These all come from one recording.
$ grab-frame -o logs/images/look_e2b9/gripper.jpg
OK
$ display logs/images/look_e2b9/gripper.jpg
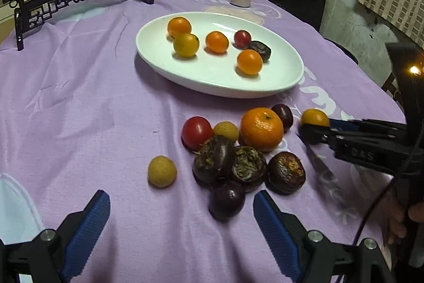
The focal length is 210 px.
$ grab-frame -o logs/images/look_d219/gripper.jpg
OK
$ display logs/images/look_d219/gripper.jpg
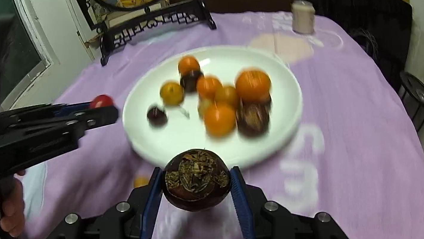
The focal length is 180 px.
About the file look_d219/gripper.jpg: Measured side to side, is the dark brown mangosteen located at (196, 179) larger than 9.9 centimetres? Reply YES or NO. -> NO
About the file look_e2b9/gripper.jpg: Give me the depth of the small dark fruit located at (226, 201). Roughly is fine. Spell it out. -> fifteen centimetres
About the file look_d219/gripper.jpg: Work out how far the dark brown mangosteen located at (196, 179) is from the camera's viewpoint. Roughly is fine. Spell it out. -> ten centimetres
